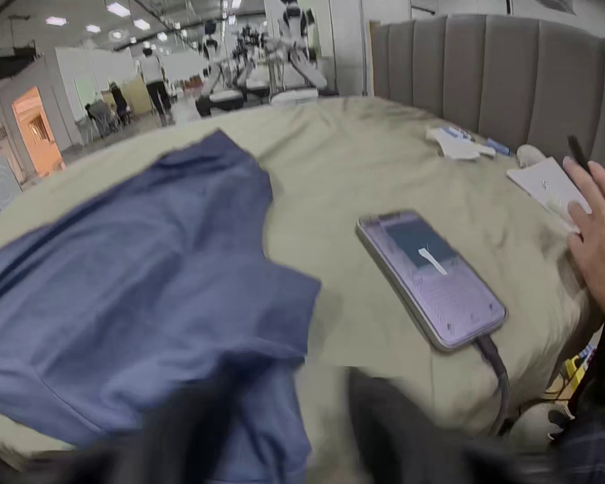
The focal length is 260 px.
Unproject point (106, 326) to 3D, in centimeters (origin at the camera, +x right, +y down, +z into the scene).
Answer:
(-14.5, 6.0, 14.4)

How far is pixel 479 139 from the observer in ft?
1.620

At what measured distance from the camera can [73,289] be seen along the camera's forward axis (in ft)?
0.583

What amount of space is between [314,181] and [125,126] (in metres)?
7.649

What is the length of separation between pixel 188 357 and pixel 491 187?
0.396 meters

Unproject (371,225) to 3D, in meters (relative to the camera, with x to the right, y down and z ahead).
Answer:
(0.064, -0.016, 0.231)

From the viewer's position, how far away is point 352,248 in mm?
214

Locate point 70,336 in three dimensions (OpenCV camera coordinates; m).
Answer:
(-0.176, 0.068, 0.131)

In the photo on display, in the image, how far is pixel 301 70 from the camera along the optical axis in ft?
7.294

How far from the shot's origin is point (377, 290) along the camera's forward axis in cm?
17.7

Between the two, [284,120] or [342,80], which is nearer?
[284,120]

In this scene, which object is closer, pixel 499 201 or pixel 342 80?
pixel 499 201

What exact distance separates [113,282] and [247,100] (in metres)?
4.976

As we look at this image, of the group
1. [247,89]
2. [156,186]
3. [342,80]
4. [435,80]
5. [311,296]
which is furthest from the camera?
[247,89]

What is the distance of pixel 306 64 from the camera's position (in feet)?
7.162

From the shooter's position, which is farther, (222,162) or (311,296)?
(222,162)

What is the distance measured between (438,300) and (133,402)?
0.648 ft

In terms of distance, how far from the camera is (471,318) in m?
0.144

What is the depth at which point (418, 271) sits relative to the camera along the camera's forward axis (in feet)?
0.596

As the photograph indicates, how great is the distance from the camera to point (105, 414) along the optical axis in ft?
0.291

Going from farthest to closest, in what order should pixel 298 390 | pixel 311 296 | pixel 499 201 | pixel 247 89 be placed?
1. pixel 247 89
2. pixel 499 201
3. pixel 311 296
4. pixel 298 390

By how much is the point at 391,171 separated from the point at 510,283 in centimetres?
21.7

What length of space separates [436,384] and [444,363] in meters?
0.015
